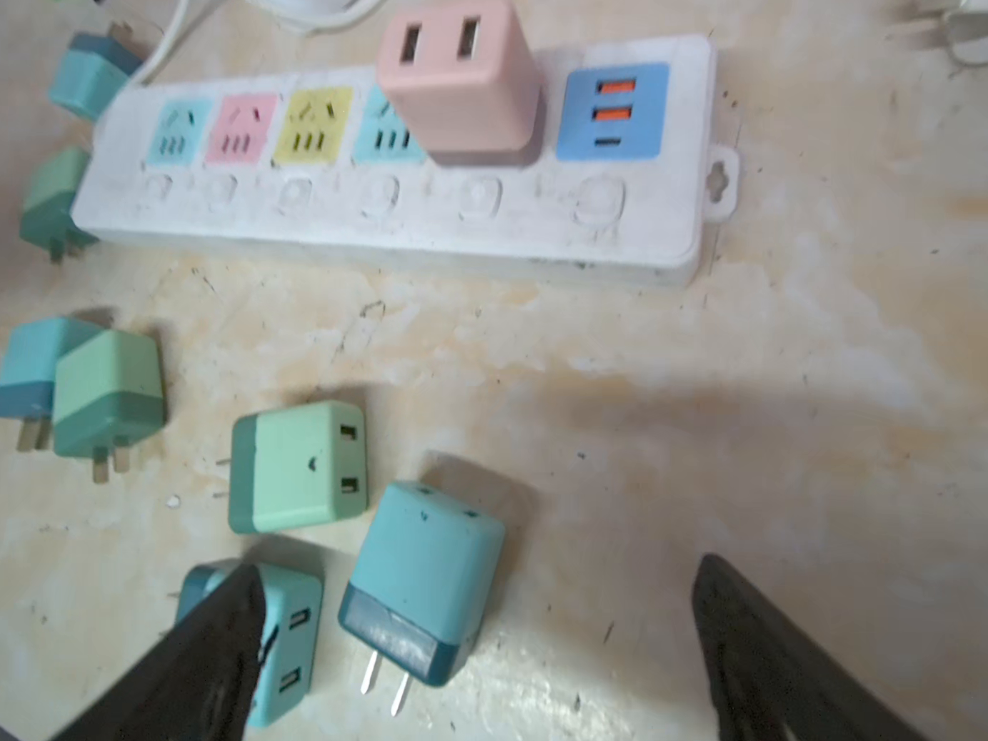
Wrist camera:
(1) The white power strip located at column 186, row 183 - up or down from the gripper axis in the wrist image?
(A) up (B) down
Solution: A
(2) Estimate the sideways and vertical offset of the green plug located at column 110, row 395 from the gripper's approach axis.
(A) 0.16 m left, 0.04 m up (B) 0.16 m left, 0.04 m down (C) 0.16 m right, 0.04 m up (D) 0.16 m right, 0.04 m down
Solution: B
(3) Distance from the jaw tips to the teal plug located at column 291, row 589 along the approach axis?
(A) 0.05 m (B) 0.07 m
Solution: A
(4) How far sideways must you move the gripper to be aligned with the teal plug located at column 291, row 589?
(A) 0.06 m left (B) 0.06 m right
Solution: A
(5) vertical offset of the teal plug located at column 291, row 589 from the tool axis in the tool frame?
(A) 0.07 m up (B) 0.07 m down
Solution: B
